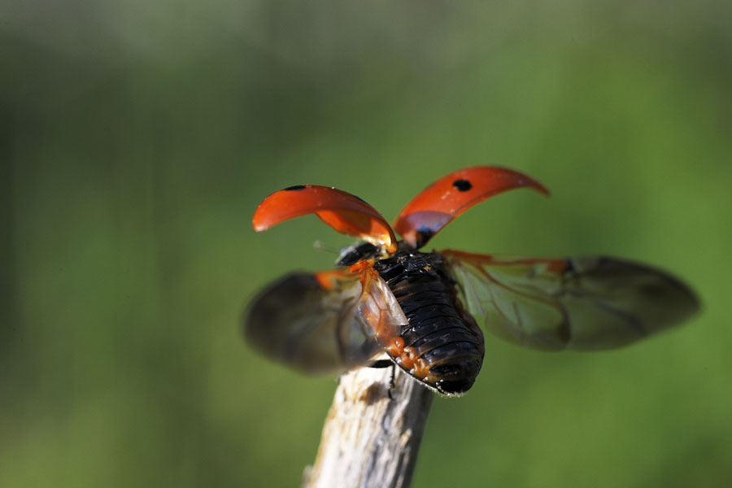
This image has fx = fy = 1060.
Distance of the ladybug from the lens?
Approximately 38 mm.

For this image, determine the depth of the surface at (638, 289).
Maybe 39 mm.

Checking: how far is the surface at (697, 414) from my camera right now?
I'd estimate 48 mm.

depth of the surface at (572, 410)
49 mm or so.

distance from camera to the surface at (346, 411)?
35 mm.

